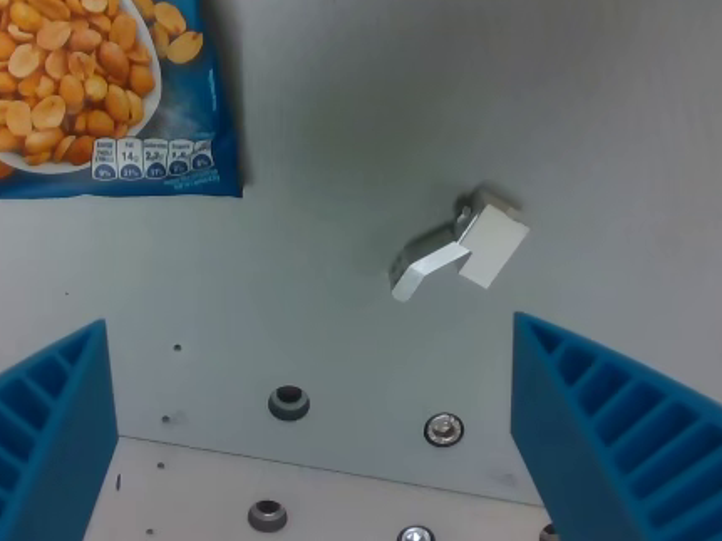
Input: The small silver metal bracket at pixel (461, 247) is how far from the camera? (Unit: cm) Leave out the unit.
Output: 40.8
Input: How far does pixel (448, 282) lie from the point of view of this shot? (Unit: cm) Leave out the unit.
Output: 43.8
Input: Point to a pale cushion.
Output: Not in this picture.
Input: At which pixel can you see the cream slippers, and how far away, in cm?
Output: Not in frame.
